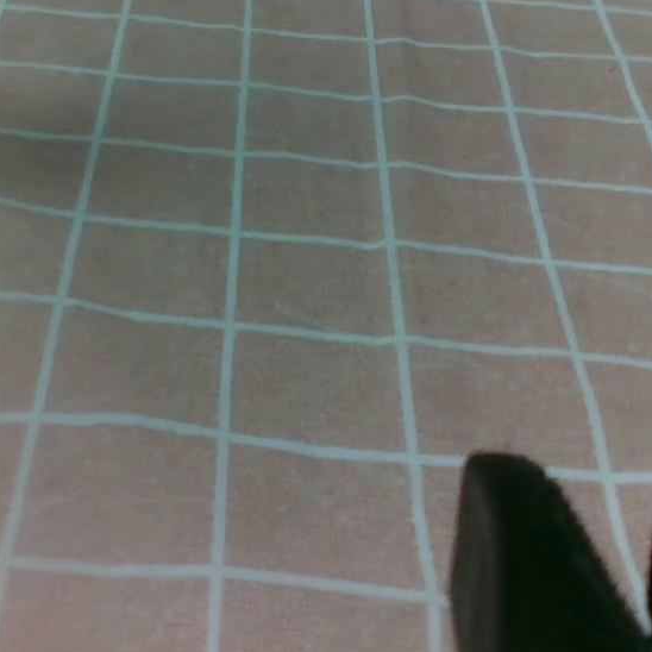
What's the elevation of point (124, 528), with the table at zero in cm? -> 0.0
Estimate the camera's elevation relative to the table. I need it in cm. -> 22.0
